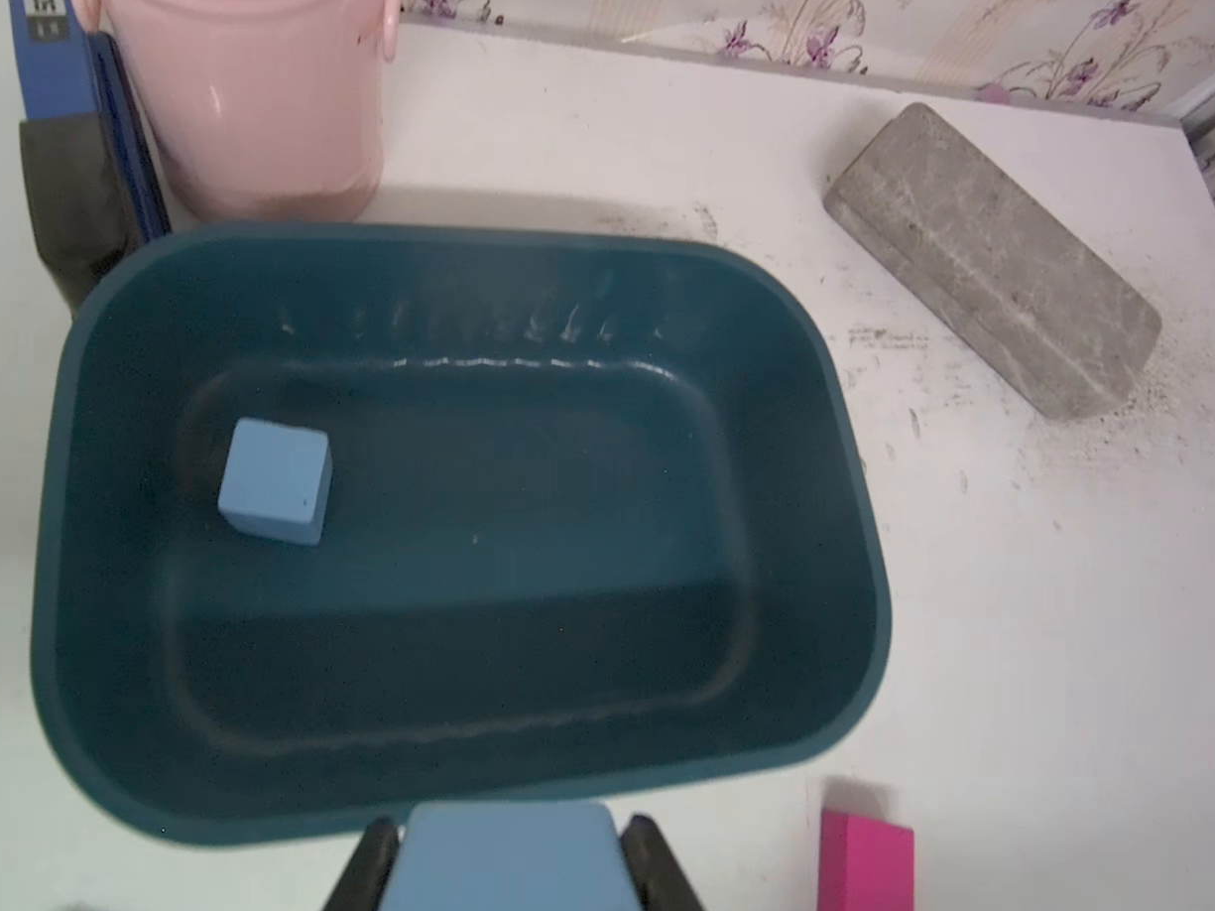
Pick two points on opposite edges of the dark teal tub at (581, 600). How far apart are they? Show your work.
True size ≈ 24.6 cm
Edges: (38, 556), (858, 461)
Size in pixels = √((858 − 38)² + (556 − 461)²) = 825 px
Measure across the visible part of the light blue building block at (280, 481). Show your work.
True size ≈ 3.3 cm
Edges: (225, 471), (327, 491)
Size in pixels = √((327 − 225)² + (491 − 471)²) = 104 px
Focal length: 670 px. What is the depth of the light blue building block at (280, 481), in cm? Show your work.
Distance = focal length × true size ÷ size in pixels = 670 × 3.3 ÷ 104 = 21.3 cm
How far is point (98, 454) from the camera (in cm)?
19.0
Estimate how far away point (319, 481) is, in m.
0.220
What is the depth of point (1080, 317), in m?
0.313
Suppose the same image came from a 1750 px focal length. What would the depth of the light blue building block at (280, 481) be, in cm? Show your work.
Distance = focal length × true size ÷ size in pixels = 1750 × 3.3 ÷ 104 = 55.5 cm
